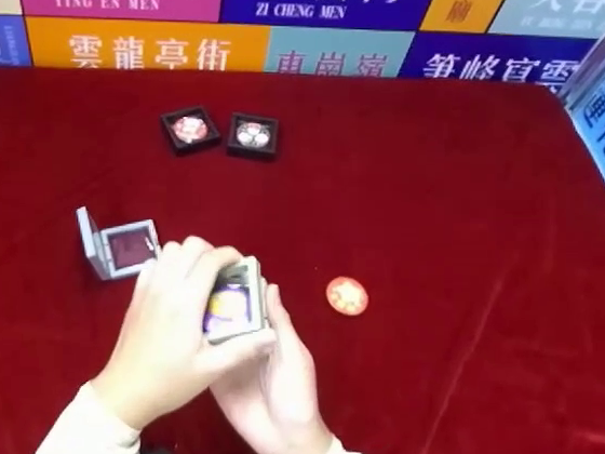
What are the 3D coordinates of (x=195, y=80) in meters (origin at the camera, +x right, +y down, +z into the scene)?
(-0.170, -0.237, 0.903)

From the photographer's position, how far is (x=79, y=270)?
0.662 metres

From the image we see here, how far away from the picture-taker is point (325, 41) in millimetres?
935

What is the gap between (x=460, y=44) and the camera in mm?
980

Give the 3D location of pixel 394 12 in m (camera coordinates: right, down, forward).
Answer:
(0.136, -0.326, 0.901)

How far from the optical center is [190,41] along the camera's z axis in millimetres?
882

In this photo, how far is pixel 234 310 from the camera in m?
0.484

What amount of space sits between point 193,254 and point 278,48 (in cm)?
55.7

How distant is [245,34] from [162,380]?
62.2cm

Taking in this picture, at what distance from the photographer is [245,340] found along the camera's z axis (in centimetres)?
44.8

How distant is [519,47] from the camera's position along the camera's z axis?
1.009 meters

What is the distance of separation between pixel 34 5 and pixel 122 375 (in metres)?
0.627

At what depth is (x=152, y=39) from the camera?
86.7cm

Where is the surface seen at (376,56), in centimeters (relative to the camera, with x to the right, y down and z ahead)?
(11.8, -28.0, 97.2)

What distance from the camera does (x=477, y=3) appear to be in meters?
0.914
